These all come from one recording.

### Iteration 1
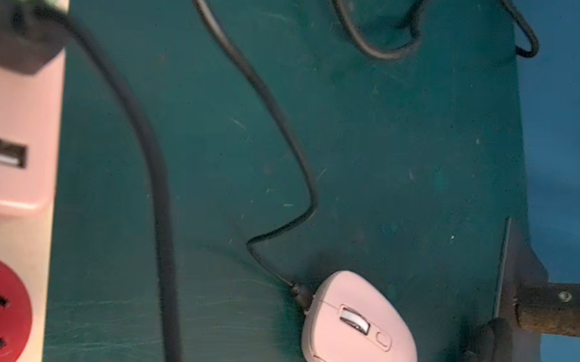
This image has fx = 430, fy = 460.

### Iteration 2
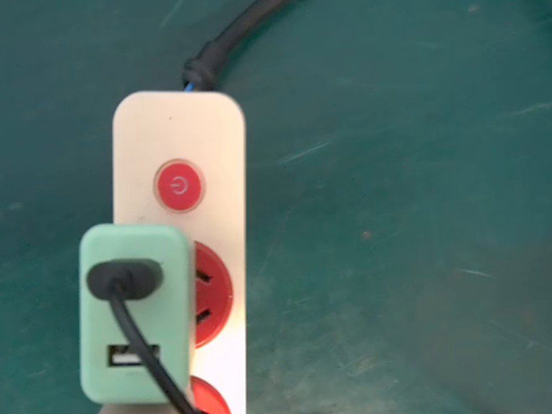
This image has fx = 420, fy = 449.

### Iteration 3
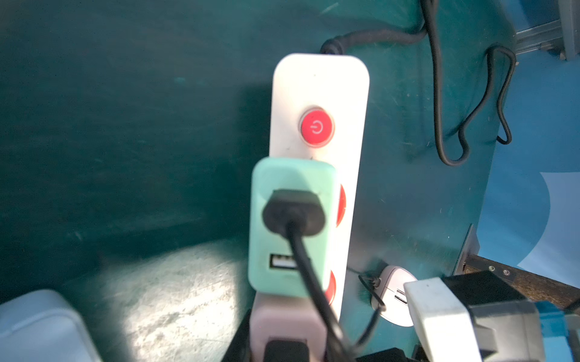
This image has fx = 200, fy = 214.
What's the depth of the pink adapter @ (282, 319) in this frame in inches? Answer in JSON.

{"result_in": 2.6}

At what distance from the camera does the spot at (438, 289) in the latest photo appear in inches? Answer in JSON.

{"result_in": 4.7}

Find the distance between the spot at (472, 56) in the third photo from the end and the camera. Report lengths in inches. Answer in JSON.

{"result_in": 18.6}

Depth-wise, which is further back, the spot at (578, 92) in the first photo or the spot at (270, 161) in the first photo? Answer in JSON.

{"result": "spot at (578, 92) in the first photo"}

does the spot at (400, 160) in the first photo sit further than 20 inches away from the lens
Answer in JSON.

{"result": false}

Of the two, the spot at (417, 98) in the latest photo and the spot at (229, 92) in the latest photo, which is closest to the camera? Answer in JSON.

{"result": "spot at (229, 92) in the latest photo"}

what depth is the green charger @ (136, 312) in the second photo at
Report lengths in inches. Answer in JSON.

{"result_in": 3.6}

